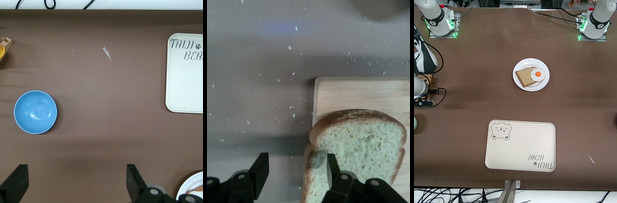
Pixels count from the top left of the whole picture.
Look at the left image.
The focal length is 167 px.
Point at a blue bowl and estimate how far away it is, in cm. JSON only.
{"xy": [35, 111], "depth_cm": 55.1}
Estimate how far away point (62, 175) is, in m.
0.555
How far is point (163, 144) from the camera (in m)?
0.550
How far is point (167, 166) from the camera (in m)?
0.548
